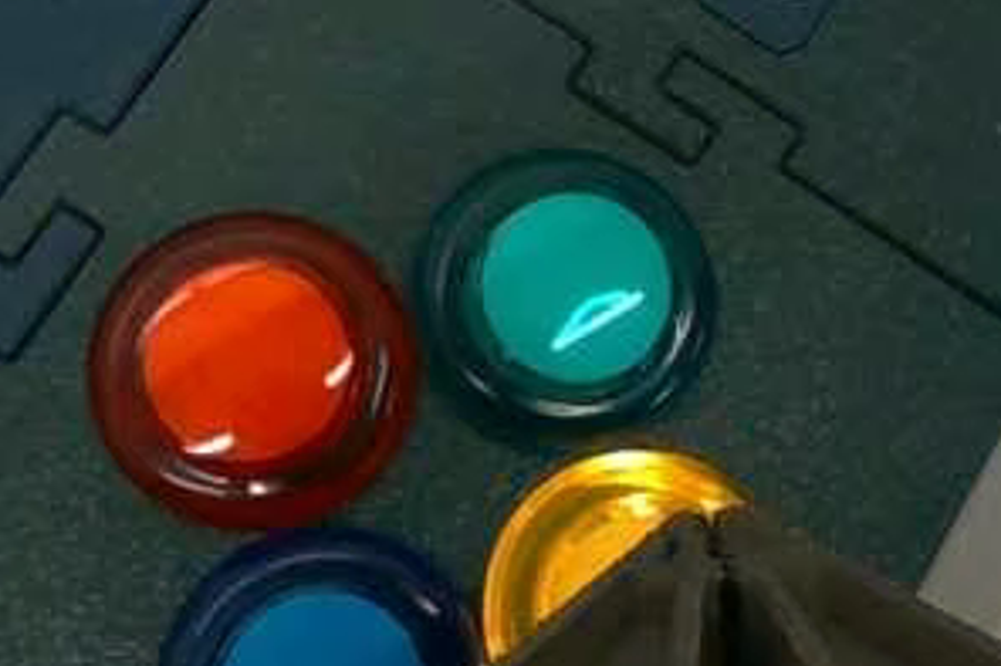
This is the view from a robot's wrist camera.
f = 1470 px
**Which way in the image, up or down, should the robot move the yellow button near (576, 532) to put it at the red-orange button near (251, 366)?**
up

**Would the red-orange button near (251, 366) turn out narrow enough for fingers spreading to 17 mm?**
no

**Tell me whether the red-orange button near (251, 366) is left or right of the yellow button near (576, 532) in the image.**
left

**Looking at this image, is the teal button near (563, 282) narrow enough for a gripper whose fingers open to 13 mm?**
no

